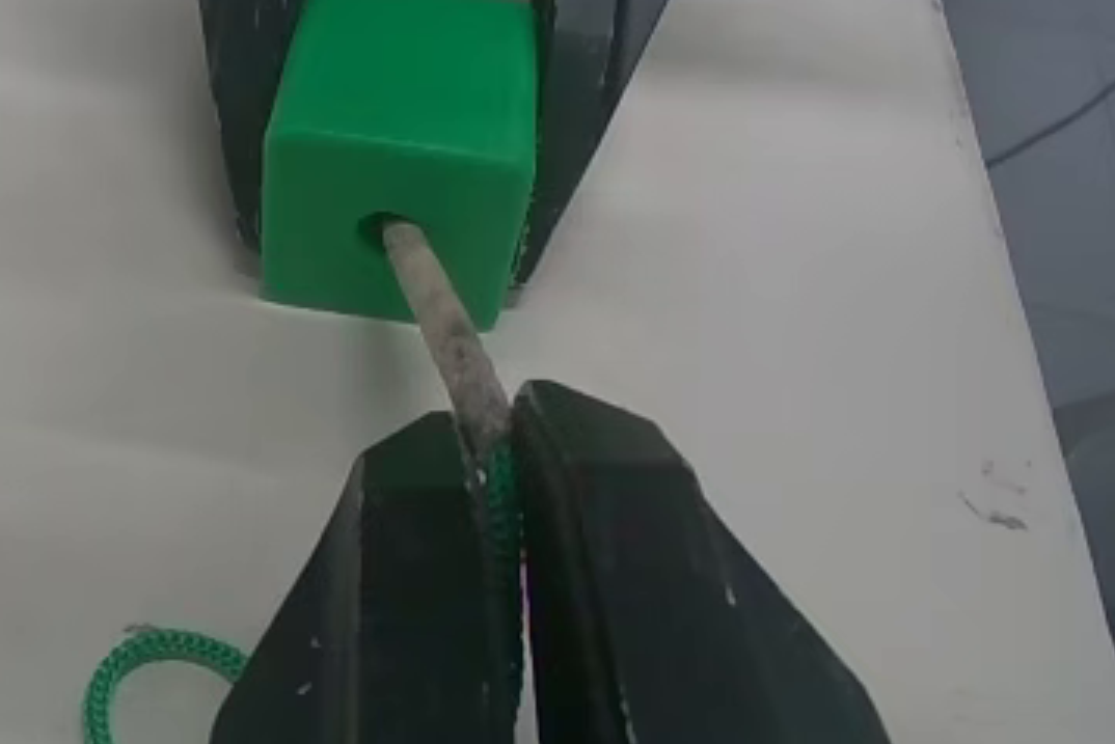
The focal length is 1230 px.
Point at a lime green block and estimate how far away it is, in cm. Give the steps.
Pixel: (406, 85)
Endpoints: (270, 133), (532, 171)
Size in pixels = √((532 - 270)² + (171 - 133)²) = 265 px
Physical size ≈ 2.8 cm
Depth = focal length × physical size / size in pixels = 1230 × 2.8 / 265 = 13.0 cm
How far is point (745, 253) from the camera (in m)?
0.161
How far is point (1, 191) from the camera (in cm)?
15.7
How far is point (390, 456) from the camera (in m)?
0.083
